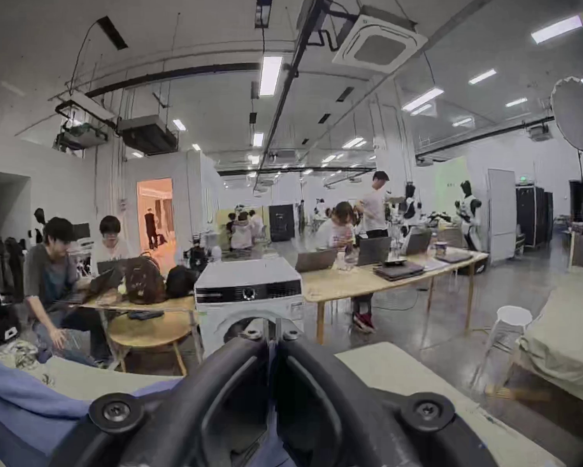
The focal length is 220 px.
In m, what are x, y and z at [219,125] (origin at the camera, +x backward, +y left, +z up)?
(-7.707, 2.766, 4.251)

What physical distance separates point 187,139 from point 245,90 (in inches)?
120.15

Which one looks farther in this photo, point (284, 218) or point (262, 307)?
point (284, 218)

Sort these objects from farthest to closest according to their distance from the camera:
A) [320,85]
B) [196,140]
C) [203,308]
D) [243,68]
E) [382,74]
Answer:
[196,140]
[320,85]
[382,74]
[243,68]
[203,308]

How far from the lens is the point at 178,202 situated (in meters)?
5.439

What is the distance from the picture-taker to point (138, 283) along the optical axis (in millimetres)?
1038

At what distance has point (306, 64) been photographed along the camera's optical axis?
4.936 metres

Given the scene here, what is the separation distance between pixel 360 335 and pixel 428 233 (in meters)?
1.147

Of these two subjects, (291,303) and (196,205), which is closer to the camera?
(291,303)

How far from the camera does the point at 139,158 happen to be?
5.004 m

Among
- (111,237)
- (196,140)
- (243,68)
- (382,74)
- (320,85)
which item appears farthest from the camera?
(196,140)

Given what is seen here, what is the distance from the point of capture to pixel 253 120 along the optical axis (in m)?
7.923

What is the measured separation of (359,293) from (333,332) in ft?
3.495

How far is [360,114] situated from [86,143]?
8.318 metres

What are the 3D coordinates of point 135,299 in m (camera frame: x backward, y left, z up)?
(-1.025, 0.885, -0.392)

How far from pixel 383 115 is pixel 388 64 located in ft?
12.191

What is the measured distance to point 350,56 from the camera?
232.3 cm

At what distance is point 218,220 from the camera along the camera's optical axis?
6.796 metres

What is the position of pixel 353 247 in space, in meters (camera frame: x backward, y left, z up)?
(-2.093, -0.598, -0.137)

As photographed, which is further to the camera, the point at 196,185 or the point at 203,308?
the point at 196,185

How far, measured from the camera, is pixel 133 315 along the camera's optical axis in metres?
1.442

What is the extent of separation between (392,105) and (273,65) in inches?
187.01

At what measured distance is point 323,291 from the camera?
4.080ft
